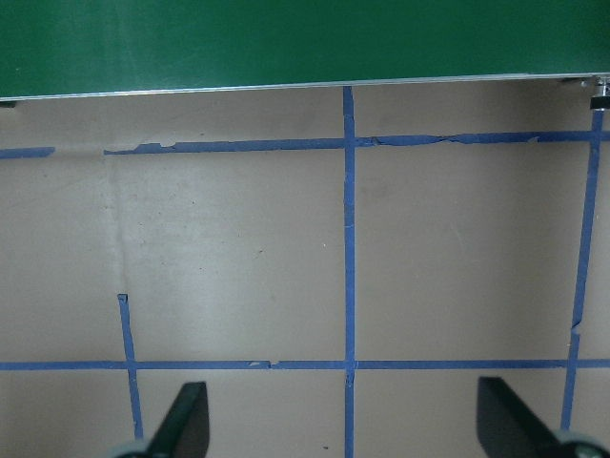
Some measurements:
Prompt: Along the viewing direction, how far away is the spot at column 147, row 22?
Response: 0.360m

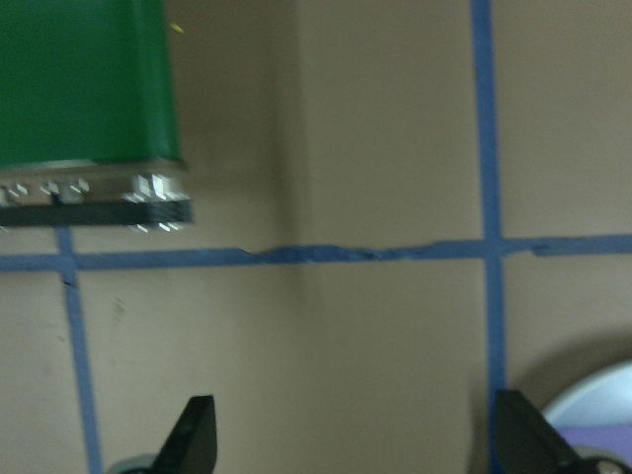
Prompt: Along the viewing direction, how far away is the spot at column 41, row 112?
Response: 0.201m

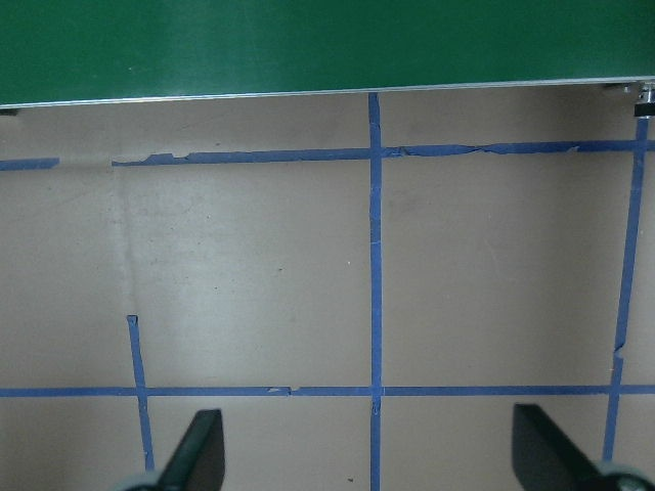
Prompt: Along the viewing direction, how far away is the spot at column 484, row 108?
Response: 0.431m

